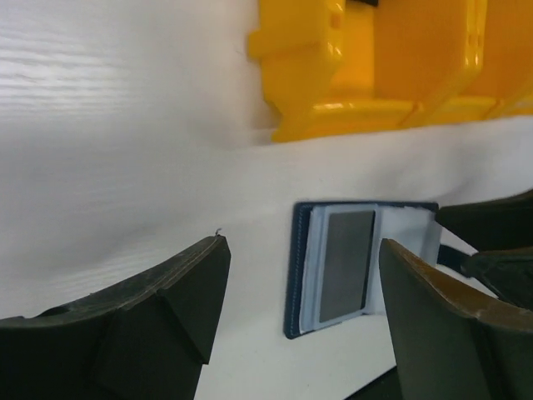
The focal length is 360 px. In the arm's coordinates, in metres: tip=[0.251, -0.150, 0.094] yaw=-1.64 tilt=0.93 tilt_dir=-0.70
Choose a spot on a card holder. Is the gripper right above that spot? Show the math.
Card holder: pixel (339, 229)
Where the gripper would land: (215, 209)
Error right in the picture: about 0.094 m
Error up in the picture: about -0.027 m
Picture right, in the arm's axes = (cos(yaw), sin(yaw)) = (cos(-1.64), sin(-1.64)) = (-0.069, -0.998)
Picture up, in the arm's axes = (-sin(yaw), cos(yaw)) = (0.998, -0.069)
Move = error right * picture right + error up * picture up = 0.094 * (-0.069, -0.998) + (-0.027) * (0.998, -0.069) = (-0.033, -0.092) m
Goal = tip + move = (0.251, -0.150) + (-0.033, -0.092) = (0.218, -0.242) m
Length of the move = sqrt((-0.033)^2 + (-0.092)^2) = 0.098 m
Lined up (within 0.02 m)? 0.098 >= 0.02, so no
